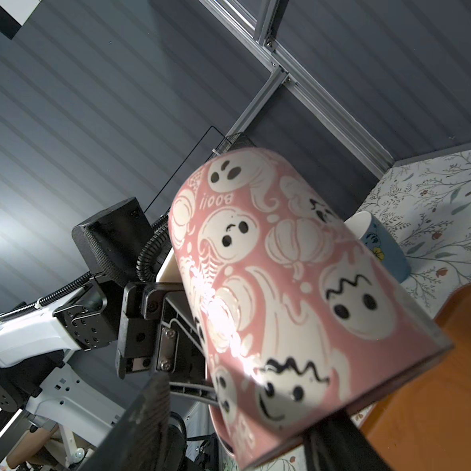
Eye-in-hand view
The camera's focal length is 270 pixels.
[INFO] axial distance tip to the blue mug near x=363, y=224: 299 mm.
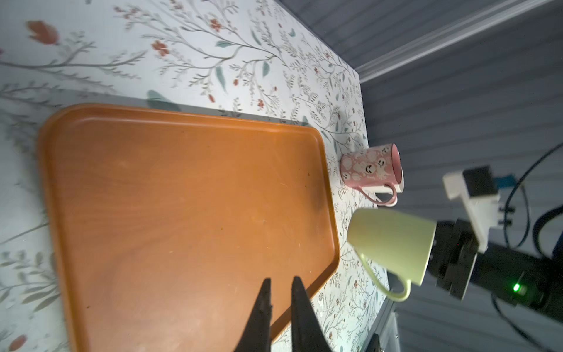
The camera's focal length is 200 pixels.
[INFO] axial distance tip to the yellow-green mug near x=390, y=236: 140 mm.
